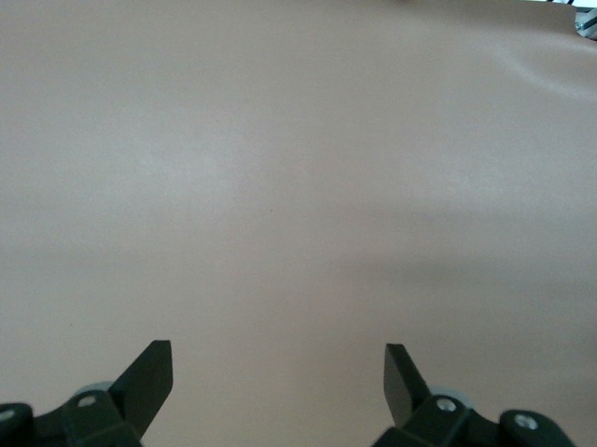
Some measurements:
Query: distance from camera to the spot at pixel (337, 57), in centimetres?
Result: 54.9 cm
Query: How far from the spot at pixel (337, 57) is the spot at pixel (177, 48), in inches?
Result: 9.6 in
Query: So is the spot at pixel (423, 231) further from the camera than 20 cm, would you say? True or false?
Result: True
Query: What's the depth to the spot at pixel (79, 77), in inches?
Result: 21.7 in
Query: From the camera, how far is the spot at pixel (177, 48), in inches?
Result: 21.6 in
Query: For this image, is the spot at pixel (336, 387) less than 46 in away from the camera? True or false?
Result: True
